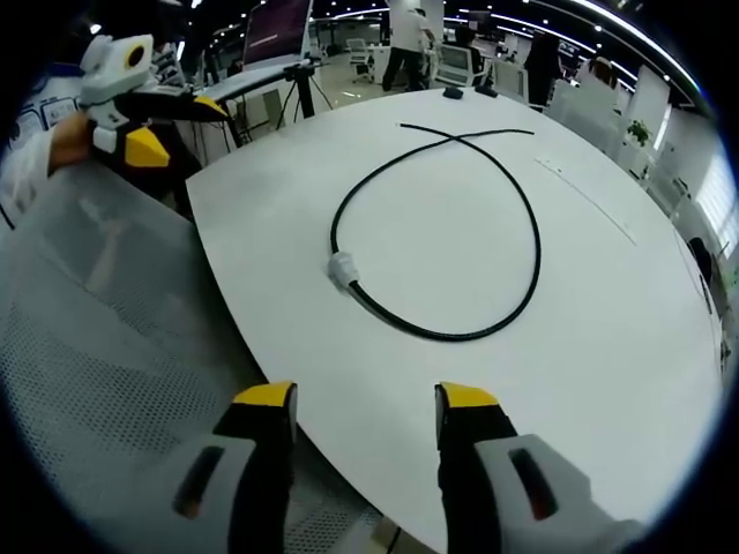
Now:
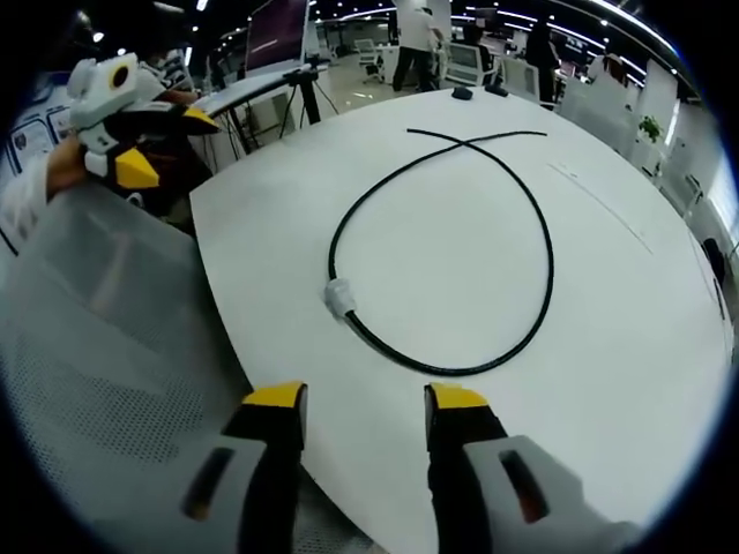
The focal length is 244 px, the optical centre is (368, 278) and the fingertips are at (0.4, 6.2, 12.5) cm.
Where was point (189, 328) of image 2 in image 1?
[188, 307]
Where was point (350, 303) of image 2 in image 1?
[354, 274]
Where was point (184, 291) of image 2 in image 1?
[181, 273]
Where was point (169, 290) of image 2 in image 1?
[166, 271]
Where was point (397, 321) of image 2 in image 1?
[398, 291]
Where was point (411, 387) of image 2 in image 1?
[411, 354]
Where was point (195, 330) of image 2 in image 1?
[194, 310]
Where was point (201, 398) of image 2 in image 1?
[198, 380]
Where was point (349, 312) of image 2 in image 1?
[352, 282]
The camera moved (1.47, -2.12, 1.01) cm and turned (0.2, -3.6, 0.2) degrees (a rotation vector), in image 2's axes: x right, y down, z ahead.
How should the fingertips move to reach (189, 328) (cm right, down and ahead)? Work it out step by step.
Same point in image 1: (188, 307)
Lens distortion: too large to triangulate
Estimated depth ≈ 20.7 cm
Right of the camera ≈ -19.3 cm
Down from the camera ≈ 5.4 cm
From the fingertips = (right, down, depth) - fingertips = (-19.3, 5.4, 20.7) - (0.4, 6.2, 12.5) = (-19.7, -0.8, 8.2) cm
Between the fingers? no
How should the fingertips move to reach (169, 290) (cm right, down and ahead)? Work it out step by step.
Same point in image 1: (166, 271)
Lens distortion: too large to triangulate
Estimated depth ≈ 21.2 cm
Right of the camera ≈ -23.1 cm
Down from the camera ≈ 1.4 cm
From the fingertips = (right, down, depth) - fingertips = (-23.1, 1.4, 21.2) - (0.4, 6.2, 12.5) = (-23.5, -4.8, 8.7) cm
Between the fingers? no
